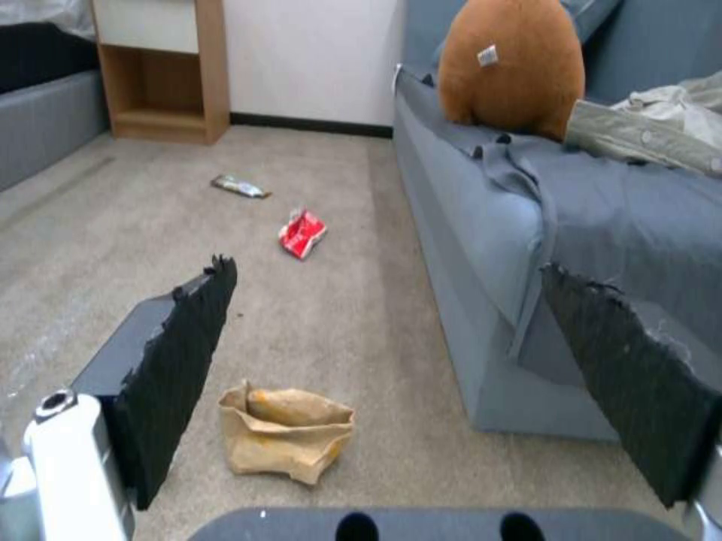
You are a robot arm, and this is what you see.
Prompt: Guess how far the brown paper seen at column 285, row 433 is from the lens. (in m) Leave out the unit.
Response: 0.515

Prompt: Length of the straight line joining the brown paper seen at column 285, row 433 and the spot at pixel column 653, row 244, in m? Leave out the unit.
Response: 0.497

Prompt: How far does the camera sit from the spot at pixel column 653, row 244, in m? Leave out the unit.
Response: 0.423

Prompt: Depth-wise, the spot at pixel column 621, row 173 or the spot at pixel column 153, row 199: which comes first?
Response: spot at pixel column 621, row 173

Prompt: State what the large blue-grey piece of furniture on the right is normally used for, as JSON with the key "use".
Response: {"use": "sitting or lounging"}

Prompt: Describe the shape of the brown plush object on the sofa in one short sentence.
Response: It is rounded and bulky, like a plump oval.

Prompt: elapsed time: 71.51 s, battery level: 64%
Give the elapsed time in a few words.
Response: 71.51 s

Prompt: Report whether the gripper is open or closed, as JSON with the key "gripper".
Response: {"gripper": "open"}

